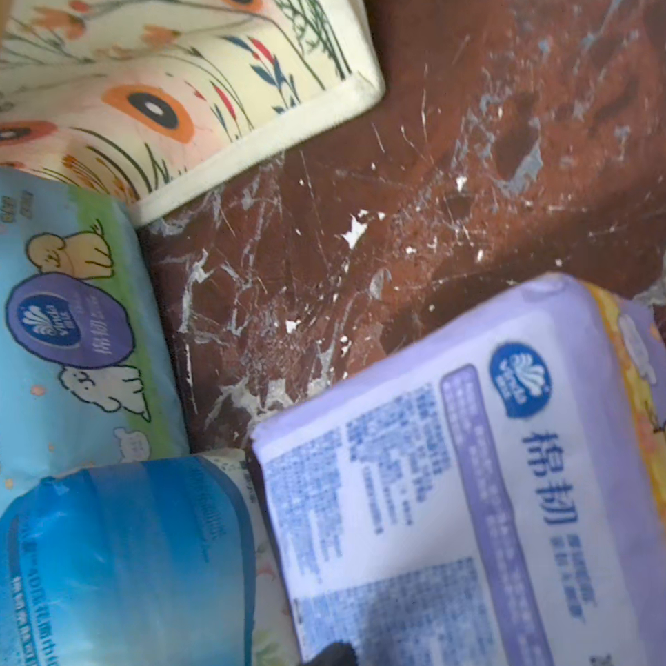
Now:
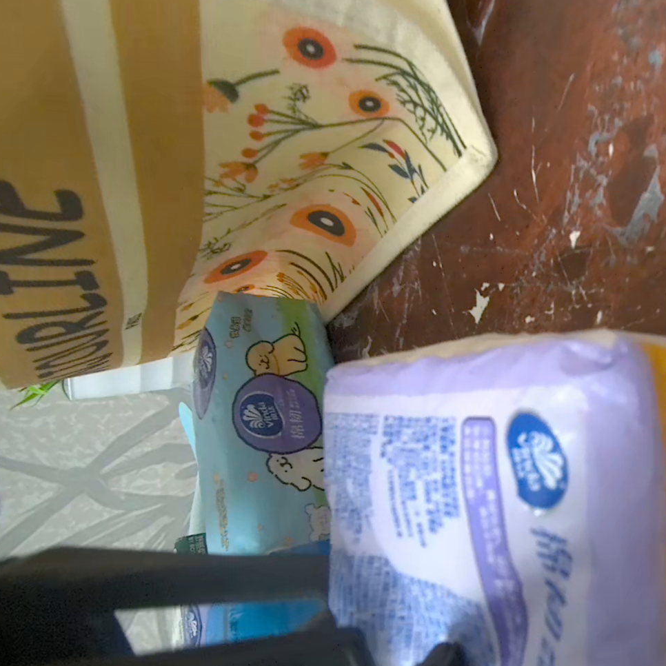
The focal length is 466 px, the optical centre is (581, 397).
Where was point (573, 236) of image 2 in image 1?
[460, 181]
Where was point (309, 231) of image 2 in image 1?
[126, 114]
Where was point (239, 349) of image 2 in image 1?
[15, 237]
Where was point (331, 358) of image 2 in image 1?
[145, 269]
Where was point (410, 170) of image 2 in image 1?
[278, 78]
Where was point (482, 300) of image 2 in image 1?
[359, 227]
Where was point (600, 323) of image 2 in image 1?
[480, 261]
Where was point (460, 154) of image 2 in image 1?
[343, 76]
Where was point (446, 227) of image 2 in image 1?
[318, 147]
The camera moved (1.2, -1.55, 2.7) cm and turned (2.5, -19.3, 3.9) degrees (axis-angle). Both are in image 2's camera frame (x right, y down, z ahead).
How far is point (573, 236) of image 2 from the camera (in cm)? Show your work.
Same point in image 1: (460, 181)
Lens distortion: small, but non-square pixels can throw off triangulation
Depth ≈ 13.9 cm
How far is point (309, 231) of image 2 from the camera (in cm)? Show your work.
Same point in image 1: (126, 114)
Lens distortion: small, but non-square pixels can throw off triangulation
Depth ≈ 24.0 cm
